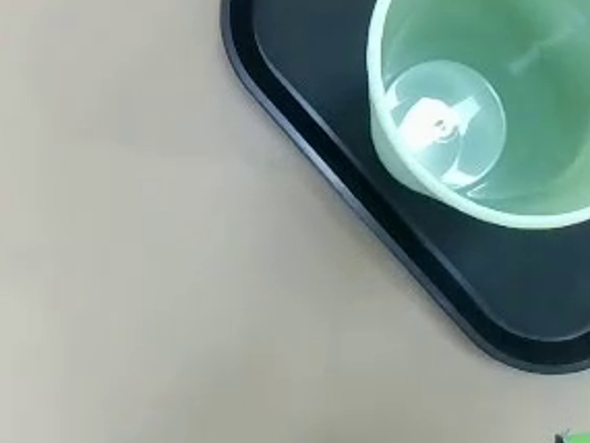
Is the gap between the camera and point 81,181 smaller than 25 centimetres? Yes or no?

No

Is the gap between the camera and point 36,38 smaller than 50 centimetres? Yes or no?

Yes

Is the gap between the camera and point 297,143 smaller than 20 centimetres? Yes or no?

No

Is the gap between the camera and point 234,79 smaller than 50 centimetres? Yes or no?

Yes

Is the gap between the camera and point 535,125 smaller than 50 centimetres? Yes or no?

Yes

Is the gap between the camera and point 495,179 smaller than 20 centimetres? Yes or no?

No

